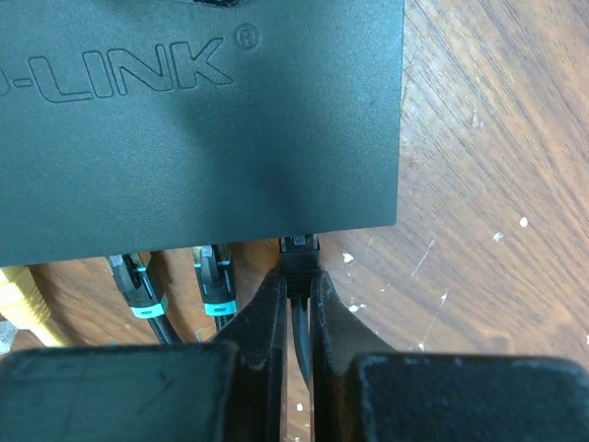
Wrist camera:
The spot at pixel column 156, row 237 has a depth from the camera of 115 millimetres.
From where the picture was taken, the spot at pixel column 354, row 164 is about 110 millimetres away.
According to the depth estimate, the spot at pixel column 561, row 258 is 157 millimetres from the camera.
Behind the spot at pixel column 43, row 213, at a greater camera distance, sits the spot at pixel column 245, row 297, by 49 millimetres.
